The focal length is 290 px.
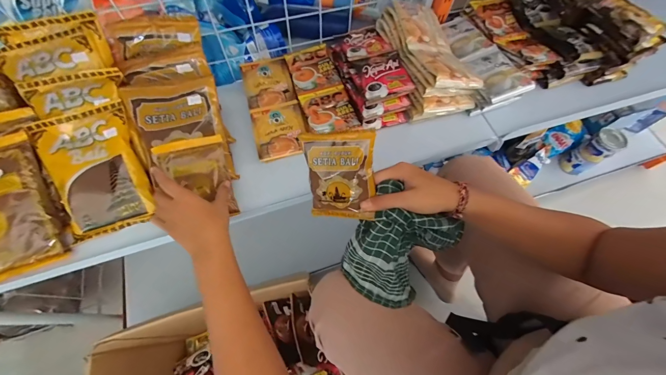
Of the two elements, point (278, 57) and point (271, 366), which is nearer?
point (271, 366)

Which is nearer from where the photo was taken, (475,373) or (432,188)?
(432,188)

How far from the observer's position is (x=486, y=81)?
1.670ft

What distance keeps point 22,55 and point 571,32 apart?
89.6 centimetres

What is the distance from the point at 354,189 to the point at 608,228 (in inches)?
12.91

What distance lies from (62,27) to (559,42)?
811 mm

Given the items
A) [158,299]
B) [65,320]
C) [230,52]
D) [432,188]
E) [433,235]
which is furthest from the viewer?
[158,299]

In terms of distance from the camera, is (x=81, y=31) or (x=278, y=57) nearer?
(x=81, y=31)

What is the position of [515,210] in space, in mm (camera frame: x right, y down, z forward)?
(231, 29, 364)

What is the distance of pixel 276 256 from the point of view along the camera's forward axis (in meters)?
0.88

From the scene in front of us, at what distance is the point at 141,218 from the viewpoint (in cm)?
44.2

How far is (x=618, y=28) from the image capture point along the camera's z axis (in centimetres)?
49.9

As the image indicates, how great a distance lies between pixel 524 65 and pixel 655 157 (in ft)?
2.83

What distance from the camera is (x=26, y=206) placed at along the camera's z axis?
39.2 cm

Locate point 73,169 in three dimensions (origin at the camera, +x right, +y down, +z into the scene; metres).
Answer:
(-0.372, -0.025, 0.412)

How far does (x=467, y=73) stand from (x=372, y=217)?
32.0cm

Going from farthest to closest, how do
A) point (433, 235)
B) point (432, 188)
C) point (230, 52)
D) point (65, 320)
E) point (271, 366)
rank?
point (65, 320) → point (230, 52) → point (433, 235) → point (432, 188) → point (271, 366)

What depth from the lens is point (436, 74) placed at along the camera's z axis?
18.18 inches

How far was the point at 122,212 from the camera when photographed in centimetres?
42.1

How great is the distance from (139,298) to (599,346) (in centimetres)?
112.9

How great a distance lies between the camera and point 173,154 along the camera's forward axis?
43.0 cm

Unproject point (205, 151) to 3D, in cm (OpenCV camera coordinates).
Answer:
(-19.4, -5.5, 43.7)

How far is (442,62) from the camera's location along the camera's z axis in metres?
0.49
